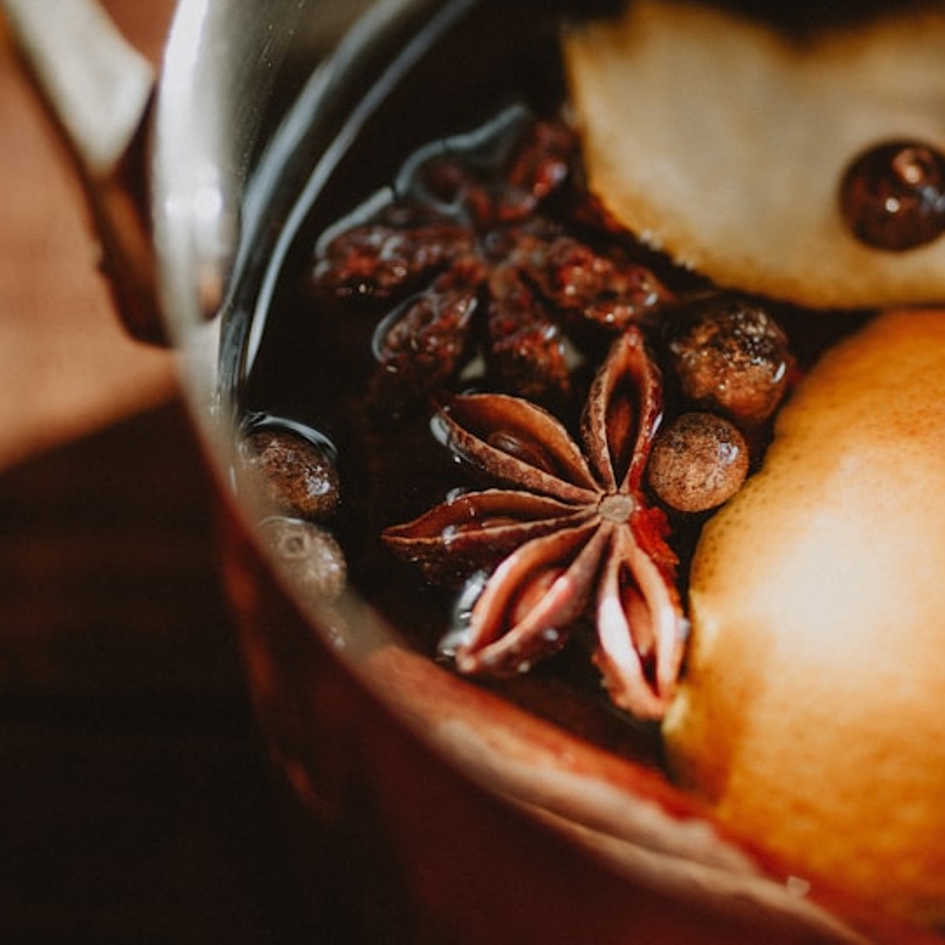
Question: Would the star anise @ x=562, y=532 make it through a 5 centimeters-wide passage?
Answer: yes

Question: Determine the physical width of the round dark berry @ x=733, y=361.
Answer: Looks like 1.1 centimeters.

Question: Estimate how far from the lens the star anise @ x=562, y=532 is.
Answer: Somewhere near 15.3 centimeters.

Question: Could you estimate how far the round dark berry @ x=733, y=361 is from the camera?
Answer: Looks like 15.4 centimeters.

